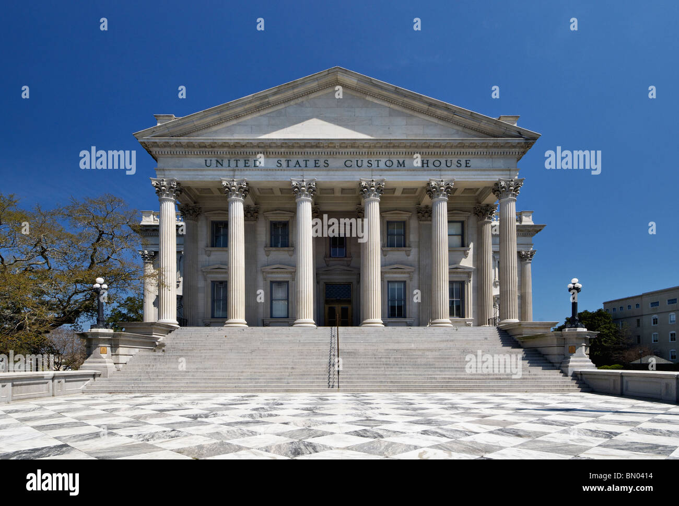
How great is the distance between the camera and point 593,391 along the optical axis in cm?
1911

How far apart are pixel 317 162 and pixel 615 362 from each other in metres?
63.5

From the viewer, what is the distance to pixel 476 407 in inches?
543

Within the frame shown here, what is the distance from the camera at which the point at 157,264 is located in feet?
143

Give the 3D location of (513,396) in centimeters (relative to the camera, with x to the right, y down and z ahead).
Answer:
(621, 513, 1745)

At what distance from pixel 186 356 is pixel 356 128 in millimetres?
17724

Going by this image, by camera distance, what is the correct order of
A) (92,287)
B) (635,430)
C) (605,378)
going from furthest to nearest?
(92,287) → (605,378) → (635,430)

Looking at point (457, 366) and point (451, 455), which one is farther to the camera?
point (457, 366)

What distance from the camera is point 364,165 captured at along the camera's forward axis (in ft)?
104

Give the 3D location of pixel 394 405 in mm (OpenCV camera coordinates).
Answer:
(1609, 4460, 14250)

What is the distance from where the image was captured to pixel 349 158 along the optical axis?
3164 centimetres

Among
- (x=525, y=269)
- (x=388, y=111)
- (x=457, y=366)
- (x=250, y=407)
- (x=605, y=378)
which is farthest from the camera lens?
(x=525, y=269)

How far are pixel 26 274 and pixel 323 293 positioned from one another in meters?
19.3

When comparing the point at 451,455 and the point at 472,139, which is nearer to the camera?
the point at 451,455

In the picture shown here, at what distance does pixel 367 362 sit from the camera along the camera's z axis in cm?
2203

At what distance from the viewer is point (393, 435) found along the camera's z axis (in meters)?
9.25

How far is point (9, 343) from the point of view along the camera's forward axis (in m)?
22.8

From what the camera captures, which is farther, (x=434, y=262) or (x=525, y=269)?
(x=525, y=269)

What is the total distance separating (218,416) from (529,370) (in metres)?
14.7

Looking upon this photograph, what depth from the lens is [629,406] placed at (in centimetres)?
1430

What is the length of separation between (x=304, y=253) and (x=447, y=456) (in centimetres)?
2368

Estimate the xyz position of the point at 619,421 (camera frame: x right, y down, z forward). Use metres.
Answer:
(6.46, 3.88, 11.27)

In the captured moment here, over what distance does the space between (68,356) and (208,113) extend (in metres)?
27.9
